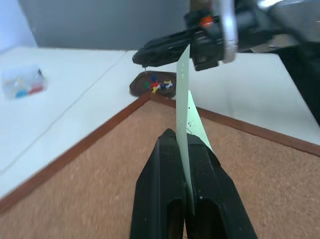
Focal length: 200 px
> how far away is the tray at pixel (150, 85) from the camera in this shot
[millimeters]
374 millimeters
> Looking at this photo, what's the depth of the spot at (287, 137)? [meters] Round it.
0.24 meters
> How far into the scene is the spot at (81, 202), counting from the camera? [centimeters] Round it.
19 centimeters
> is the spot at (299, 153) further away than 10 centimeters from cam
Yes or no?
Yes
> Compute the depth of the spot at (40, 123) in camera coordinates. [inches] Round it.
12 inches
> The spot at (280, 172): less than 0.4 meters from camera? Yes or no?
Yes
